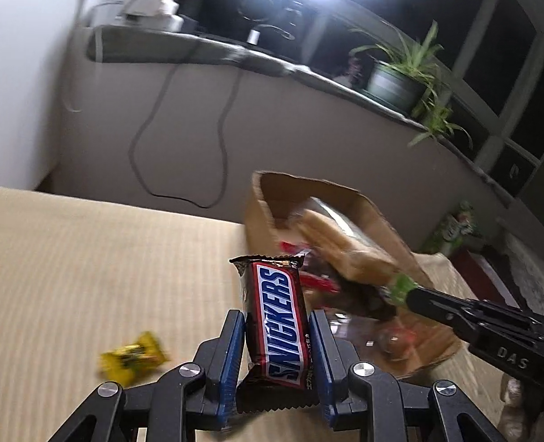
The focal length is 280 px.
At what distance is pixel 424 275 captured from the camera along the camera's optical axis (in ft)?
0.901

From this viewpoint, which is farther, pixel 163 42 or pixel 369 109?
pixel 369 109

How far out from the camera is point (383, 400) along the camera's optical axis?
59 mm

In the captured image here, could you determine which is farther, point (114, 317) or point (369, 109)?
point (369, 109)

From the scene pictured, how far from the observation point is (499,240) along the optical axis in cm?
95.4

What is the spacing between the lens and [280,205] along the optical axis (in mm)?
362

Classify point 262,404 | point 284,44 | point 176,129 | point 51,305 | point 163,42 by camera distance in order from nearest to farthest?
point 262,404 < point 51,305 < point 163,42 < point 176,129 < point 284,44

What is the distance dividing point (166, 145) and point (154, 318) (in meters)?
0.437

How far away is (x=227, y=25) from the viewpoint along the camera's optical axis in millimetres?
515

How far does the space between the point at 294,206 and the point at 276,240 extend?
0.469 ft

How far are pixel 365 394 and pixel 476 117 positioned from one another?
2.056 meters

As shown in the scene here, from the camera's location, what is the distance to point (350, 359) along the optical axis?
0.081 meters

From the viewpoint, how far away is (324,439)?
0.515ft

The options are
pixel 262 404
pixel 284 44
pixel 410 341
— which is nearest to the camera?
pixel 262 404

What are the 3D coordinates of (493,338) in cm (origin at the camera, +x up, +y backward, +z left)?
(-6.1, -10.4, -12.1)

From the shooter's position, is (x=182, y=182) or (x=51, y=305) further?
(x=182, y=182)

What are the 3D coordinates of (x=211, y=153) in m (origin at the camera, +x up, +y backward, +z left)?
(0.149, -0.584, 0.132)

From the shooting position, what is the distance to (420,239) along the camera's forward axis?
90.8 cm

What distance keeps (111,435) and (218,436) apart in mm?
131

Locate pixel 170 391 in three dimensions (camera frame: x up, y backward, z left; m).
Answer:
(-0.048, -0.064, 0.030)

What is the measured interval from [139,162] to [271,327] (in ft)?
1.799

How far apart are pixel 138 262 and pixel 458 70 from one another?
73.25 inches

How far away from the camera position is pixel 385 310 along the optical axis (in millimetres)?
268
